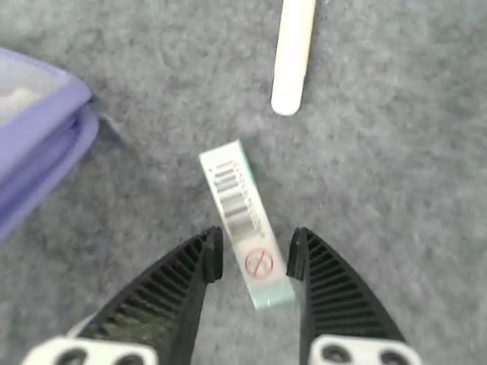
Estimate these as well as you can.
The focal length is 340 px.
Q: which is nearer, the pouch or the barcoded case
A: pouch
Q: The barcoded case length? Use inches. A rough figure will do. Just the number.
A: 2
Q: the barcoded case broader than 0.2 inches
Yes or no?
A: Yes.
